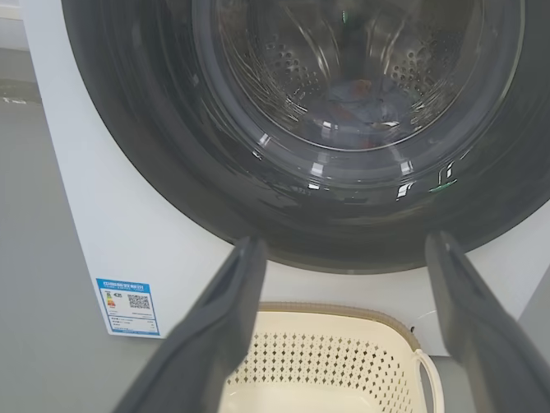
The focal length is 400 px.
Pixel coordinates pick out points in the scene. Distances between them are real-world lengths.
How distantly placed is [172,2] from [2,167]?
0.702 m

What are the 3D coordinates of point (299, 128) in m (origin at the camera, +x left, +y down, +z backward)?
(-0.026, -0.081, -0.416)

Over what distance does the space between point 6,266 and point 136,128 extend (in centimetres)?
47.0

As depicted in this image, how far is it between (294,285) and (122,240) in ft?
0.677

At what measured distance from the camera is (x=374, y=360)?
527mm

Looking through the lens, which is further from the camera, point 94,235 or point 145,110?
point 94,235

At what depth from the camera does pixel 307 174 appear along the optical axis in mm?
426

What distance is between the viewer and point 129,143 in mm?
391

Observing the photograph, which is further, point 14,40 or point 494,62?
point 14,40

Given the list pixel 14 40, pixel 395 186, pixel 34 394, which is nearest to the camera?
pixel 395 186

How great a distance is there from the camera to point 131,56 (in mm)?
351

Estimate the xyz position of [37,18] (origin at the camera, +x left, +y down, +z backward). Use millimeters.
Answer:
(197, -158, -360)

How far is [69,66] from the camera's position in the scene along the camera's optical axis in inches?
15.03

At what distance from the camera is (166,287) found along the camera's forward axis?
54.0 cm

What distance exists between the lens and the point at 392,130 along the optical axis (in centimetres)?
40.3

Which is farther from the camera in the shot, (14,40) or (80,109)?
(14,40)

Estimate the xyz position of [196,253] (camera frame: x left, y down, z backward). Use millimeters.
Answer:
(88, 55, -500)

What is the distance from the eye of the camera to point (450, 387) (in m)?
0.550

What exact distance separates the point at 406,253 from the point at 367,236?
0.046 meters

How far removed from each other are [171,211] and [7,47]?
3.328 ft

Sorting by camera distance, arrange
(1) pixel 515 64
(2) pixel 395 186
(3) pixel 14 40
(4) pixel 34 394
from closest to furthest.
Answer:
1. (1) pixel 515 64
2. (2) pixel 395 186
3. (4) pixel 34 394
4. (3) pixel 14 40

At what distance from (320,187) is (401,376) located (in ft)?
0.856

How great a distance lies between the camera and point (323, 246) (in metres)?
0.427
